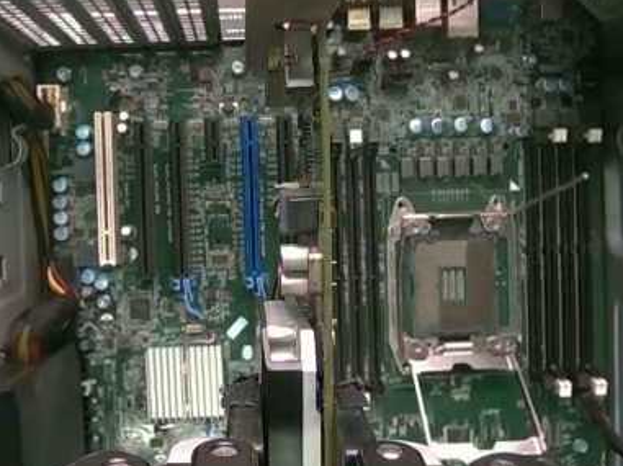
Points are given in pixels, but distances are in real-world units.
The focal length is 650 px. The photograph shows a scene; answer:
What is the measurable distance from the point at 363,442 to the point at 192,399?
0.265 m

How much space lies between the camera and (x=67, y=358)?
328mm

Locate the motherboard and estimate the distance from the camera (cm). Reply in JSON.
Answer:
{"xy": [210, 234], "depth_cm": 36.8}

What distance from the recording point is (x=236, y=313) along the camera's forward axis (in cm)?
37.2

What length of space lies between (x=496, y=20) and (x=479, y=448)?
0.242 metres

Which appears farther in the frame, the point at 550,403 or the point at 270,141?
the point at 550,403

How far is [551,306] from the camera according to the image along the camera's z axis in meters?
0.390

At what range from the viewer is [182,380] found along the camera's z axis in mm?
366

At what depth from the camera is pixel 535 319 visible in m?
0.389

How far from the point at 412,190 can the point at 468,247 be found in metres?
0.046

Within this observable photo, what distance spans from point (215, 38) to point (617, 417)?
1.044ft

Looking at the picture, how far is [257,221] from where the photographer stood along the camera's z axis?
1.204 feet

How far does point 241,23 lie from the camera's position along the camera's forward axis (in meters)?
0.323

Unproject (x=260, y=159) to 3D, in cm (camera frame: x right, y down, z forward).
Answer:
(-2.9, -4.2, 36.8)

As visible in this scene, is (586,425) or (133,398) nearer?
(133,398)

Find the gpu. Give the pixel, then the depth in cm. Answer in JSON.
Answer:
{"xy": [291, 381], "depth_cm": 13.6}

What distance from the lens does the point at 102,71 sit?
35.8 cm

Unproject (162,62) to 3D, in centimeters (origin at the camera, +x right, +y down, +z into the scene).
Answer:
(-8.6, -9.8, 36.2)
